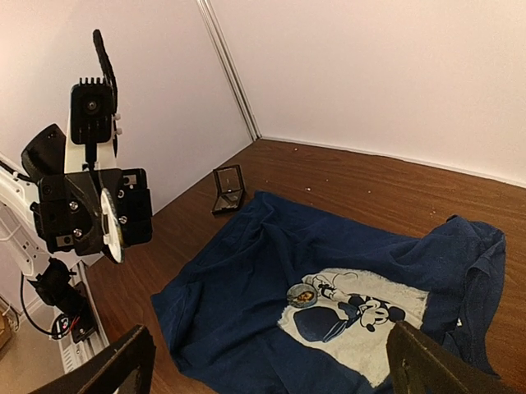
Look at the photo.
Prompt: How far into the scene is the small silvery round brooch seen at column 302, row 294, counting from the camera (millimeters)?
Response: 373 mm, roughly.

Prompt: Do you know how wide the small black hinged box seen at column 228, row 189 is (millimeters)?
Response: About 73 mm, judging by the image.

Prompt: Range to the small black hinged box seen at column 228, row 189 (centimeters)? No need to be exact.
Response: It's 71 cm away.

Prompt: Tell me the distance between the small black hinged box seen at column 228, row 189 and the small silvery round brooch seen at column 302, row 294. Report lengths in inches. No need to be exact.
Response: About 16 in apart.

